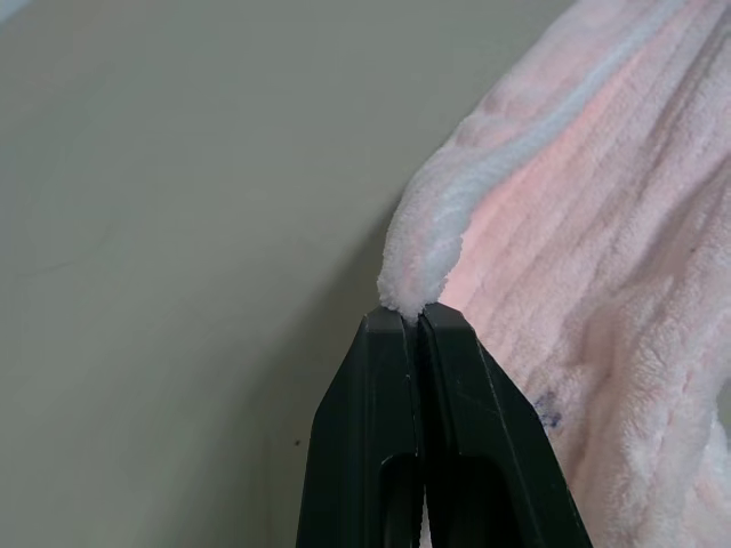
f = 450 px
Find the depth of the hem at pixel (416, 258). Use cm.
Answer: approximately 9.1 cm
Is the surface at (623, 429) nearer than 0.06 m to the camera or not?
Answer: no
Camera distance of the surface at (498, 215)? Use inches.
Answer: approximately 5.7 in
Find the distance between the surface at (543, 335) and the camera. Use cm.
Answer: approximately 11.9 cm
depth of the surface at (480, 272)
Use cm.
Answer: approximately 13.4 cm
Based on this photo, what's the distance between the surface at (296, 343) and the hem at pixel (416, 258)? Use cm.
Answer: approximately 10.5 cm
